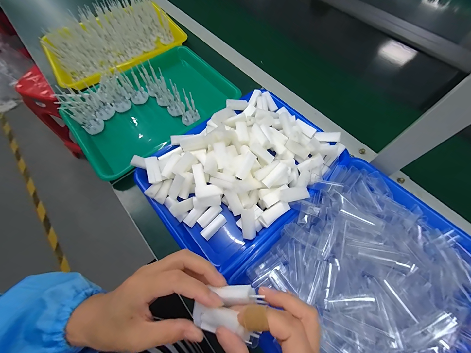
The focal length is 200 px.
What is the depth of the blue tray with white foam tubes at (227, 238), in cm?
36.0
